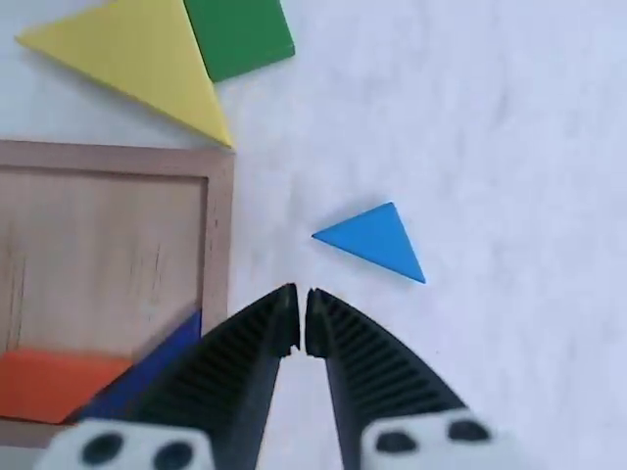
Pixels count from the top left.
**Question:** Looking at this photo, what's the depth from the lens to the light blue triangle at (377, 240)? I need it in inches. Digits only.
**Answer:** 6.8

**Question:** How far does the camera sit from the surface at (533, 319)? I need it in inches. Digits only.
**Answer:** 7.0

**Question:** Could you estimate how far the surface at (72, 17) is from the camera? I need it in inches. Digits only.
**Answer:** 6.7

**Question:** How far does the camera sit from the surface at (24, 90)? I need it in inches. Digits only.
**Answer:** 7.1

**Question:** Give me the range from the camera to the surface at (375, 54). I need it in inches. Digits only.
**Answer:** 7.1

